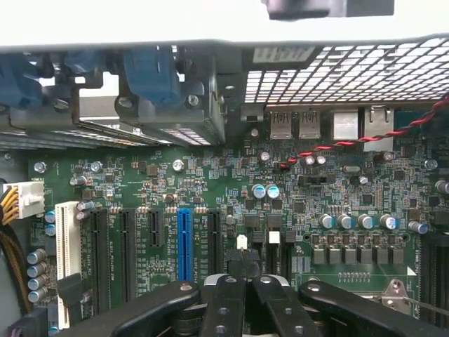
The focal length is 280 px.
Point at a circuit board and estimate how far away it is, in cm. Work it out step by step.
Location: (136, 189)
Endpoints: (81, 230), (426, 213)
Size in the image = sqrt((426 - 81)**2 + (230 - 213)**2) = 345 px
Physical size ~ 24.3 cm
Distance from the camera = focal length * physical size / size in the image = 280 * 24.3 / 345 = 19.7 cm
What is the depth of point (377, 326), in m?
0.078
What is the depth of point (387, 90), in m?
0.130
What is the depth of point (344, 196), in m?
0.190
